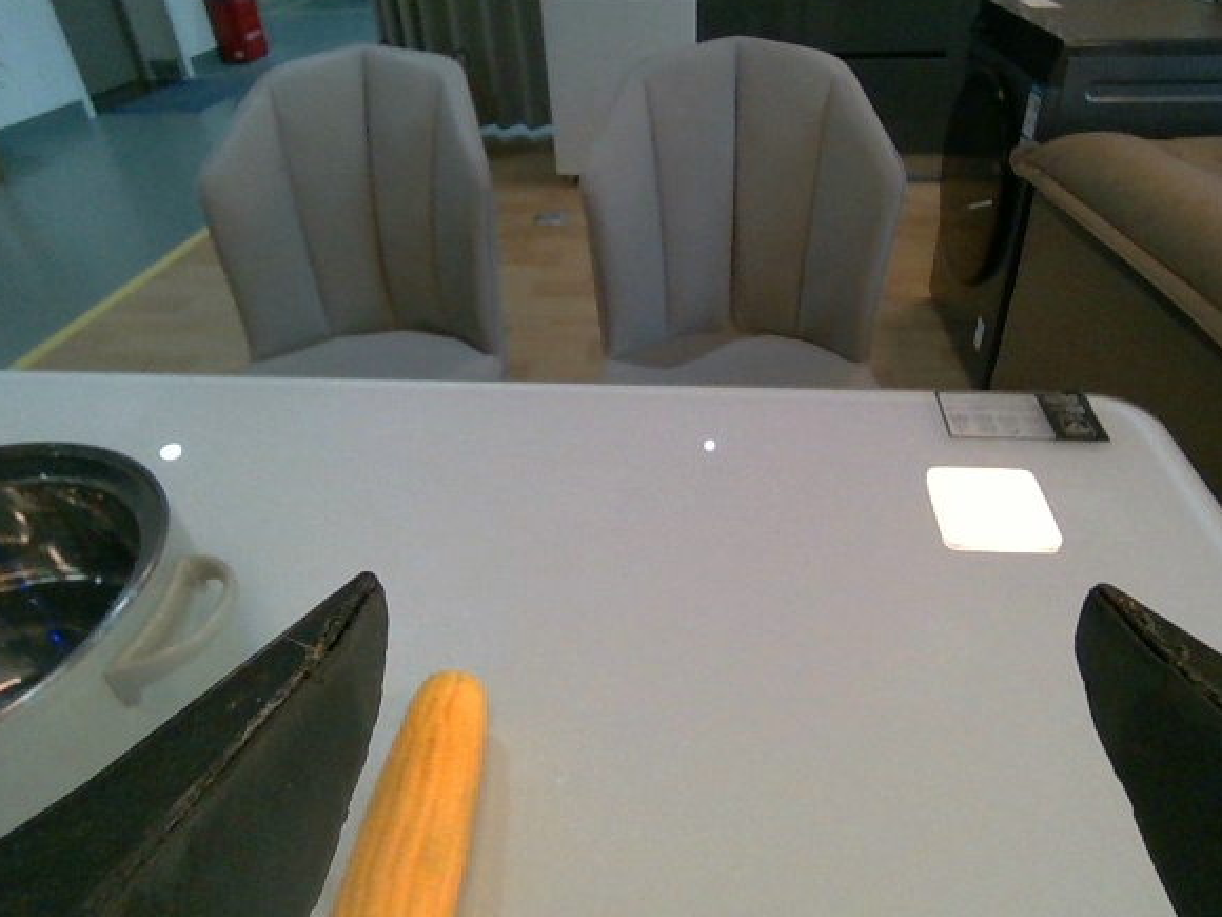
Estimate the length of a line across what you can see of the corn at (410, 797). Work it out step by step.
True size ≈ 4.9 cm
Edges: (376, 787), (475, 816)
Apparent size = √((475 - 376)² + (816 - 787)²) = 103 px
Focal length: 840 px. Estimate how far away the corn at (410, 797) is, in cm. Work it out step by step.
Depth = focal length · true size / apparent size = 840 · 4.9 / 103 = 40.0 cm
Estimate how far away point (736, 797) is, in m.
0.444
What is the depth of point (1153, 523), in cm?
63.9
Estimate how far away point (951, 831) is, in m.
0.429
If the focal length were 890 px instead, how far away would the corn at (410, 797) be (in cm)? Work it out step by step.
Depth = focal length · true size / apparent size = 890 · 4.9 / 103 = 42.3 cm
